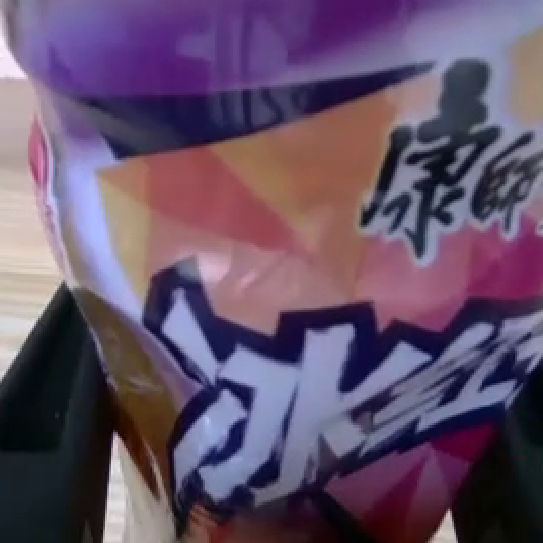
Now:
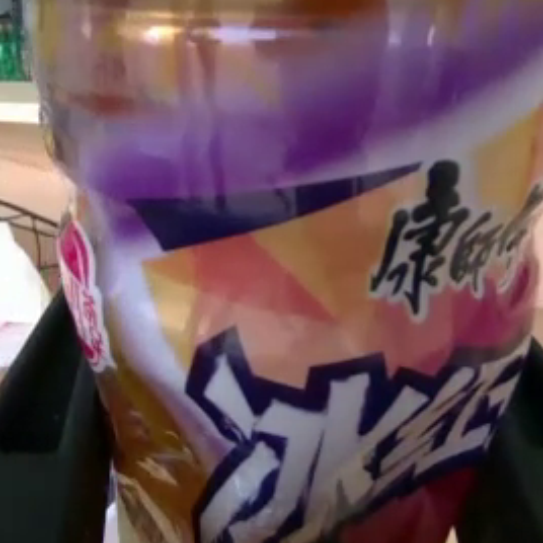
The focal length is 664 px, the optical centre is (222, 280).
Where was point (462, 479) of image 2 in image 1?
on the gripper
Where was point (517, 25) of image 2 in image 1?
moved
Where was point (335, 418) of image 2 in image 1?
moved
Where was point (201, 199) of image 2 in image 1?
moved
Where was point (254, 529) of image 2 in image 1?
moved
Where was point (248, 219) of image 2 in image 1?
moved
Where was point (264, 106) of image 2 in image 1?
moved
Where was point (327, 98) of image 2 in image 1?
moved
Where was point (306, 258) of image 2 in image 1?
moved
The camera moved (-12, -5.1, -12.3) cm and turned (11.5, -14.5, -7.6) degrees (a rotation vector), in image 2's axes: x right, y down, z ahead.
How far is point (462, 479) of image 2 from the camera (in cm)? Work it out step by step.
Same point in image 1: it moves with the camera, so can't triangulate
Depth ≈ 8.4 cm
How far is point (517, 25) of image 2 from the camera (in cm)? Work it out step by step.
Same point in image 1: it moved, so can't triangulate
Depth ≈ 5.7 cm
